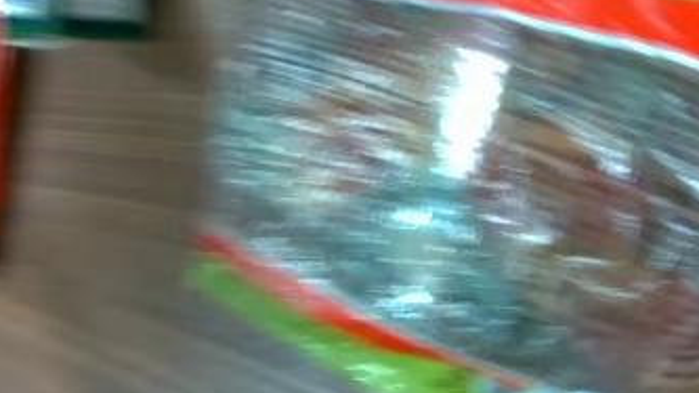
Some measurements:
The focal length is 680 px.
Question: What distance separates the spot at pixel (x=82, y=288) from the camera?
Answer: 25.4 cm

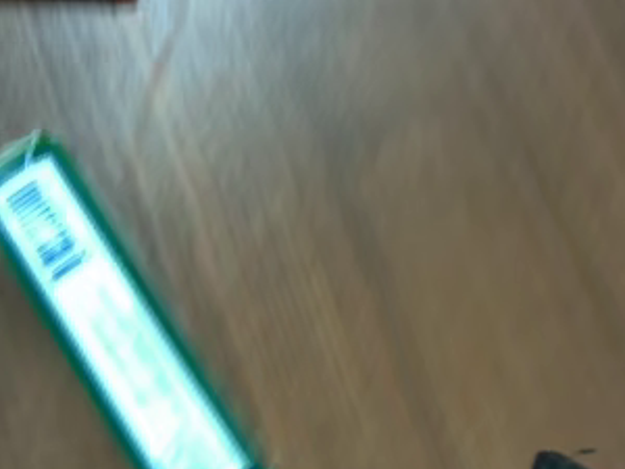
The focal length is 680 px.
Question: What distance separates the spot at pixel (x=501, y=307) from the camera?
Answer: 19.7 cm

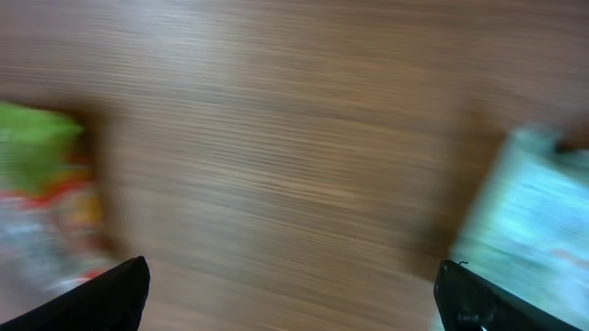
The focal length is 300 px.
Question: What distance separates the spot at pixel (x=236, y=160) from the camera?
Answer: 18.9 cm

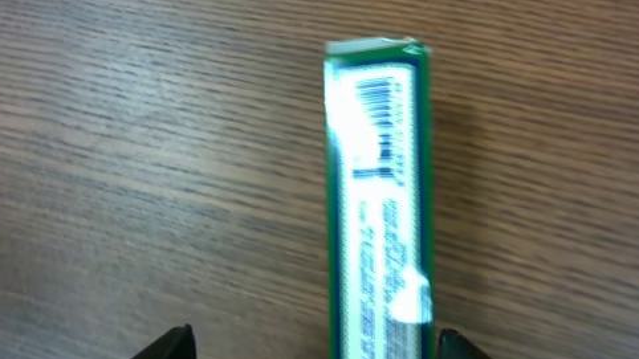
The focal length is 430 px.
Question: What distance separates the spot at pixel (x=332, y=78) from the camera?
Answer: 10.0 cm

